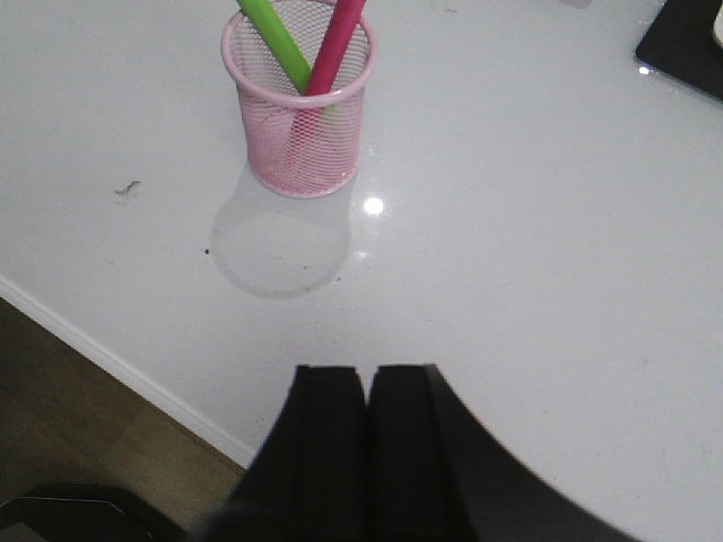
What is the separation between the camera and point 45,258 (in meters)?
0.355

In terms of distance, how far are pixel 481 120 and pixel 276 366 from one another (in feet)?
0.801

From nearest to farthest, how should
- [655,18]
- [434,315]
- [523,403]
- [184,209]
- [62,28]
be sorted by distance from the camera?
[523,403], [434,315], [184,209], [62,28], [655,18]

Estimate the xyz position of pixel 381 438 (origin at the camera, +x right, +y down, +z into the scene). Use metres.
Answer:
(0.004, 0.030, 0.093)

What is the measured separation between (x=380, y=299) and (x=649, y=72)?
30.9 cm

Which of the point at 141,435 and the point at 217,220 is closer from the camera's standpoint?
the point at 217,220

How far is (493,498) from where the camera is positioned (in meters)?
0.074

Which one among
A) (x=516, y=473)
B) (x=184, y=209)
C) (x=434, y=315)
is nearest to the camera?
(x=516, y=473)

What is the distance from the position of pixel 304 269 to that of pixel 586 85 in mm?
280

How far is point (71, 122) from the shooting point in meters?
0.404

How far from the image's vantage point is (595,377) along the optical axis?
34.2 cm

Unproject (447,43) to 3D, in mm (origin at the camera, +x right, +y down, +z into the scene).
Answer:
(75, -179, 465)

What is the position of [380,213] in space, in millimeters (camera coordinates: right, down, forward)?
(15, -31, 386)

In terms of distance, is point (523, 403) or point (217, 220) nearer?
point (523, 403)

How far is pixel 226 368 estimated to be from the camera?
0.330 metres

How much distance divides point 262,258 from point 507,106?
228 mm

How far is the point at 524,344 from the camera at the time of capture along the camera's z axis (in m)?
0.349

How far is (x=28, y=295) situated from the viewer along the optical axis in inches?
13.48

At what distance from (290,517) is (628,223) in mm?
383

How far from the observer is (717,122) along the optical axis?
0.445 meters

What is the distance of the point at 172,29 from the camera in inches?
17.79

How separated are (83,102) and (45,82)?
3.5 centimetres

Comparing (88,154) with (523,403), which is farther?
(88,154)
